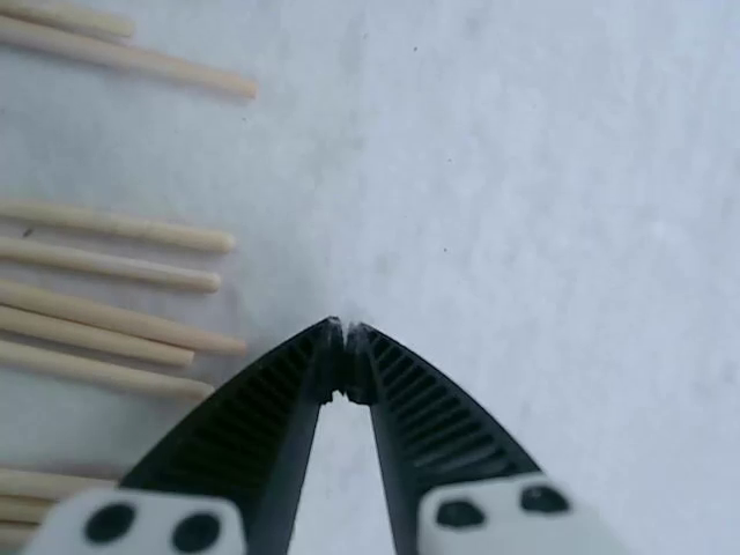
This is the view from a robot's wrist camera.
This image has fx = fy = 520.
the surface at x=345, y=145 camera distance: 14.6cm
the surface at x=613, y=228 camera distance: 16.3cm
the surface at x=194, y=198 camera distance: 13.6cm
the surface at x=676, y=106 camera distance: 17.1cm
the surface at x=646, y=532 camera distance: 15.8cm
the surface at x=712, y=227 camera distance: 17.1cm
